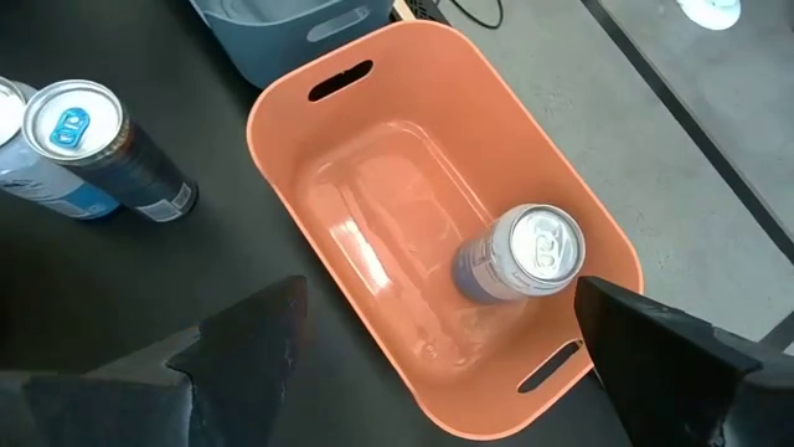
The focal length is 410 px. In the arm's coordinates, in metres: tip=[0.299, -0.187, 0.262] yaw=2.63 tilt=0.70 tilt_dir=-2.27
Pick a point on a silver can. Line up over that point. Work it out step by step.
Silver can: pixel (34, 179)
Spot straight below the gripper: (376, 334)
Gap right in the picture ~ -0.228 m
Gap up in the picture ~ 0.093 m
Picture right, in the arm's axes = (cos(yaw), sin(yaw)) = (cos(2.63), sin(2.63)) = (-0.872, 0.490)
Picture up, in the arm's axes = (-sin(yaw), cos(yaw)) = (-0.490, -0.872)
Move = gap right * picture right + gap up * picture up = -0.228 * (-0.872, 0.490) + 0.093 * (-0.490, -0.872) = (0.153, -0.193) m
Target = tip + move = (0.299, -0.187) + (0.153, -0.193) = (0.452, -0.380) m
Distance to move = sqrt(0.153**2 + (-0.193)**2) = 0.246 m
Already lined up (within 0.02 m)? 0.246 >= 0.02, so no
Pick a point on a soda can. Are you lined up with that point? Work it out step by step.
Soda can: pixel (81, 130)
Spot straight below the gripper: (376, 334)
Gap right in the picture ~ -0.180 m
Gap up in the picture ~ 0.108 m
Picture right, in the arm's axes = (cos(yaw), sin(yaw)) = (cos(2.63), sin(2.63)) = (-0.872, 0.490)
Picture up, in the arm's axes = (-sin(yaw), cos(yaw)) = (-0.490, -0.872)
Move = gap right * picture right + gap up * picture up = -0.180 * (-0.872, 0.490) + 0.108 * (-0.490, -0.872) = (0.104, -0.182) m
Target = tip + move = (0.299, -0.187) + (0.104, -0.182) = (0.403, -0.369) m
Distance to move = sqrt(0.104**2 + (-0.182)**2) = 0.210 m
Lined up (within 0.02 m)? 0.210 >= 0.02, so no
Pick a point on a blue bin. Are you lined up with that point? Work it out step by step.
Blue bin: pixel (274, 32)
Spot straight below the gripper: (376, 334)
Gap right in the picture ~ -0.085 m
Gap up in the picture ~ 0.214 m
Picture right, in the arm's axes = (cos(yaw), sin(yaw)) = (cos(2.63), sin(2.63)) = (-0.872, 0.490)
Picture up, in the arm's axes = (-sin(yaw), cos(yaw)) = (-0.490, -0.872)
Move = gap right * picture right + gap up * picture up = -0.085 * (-0.872, 0.490) + 0.214 * (-0.490, -0.872) = (-0.031, -0.228) m
Target = tip + move = (0.299, -0.187) + (-0.031, -0.228) = (0.268, -0.415) m
Distance to move = sqrt((-0.031)**2 + (-0.228)**2) = 0.230 m
Lined up (within 0.02 m)? 0.230 >= 0.02, so no
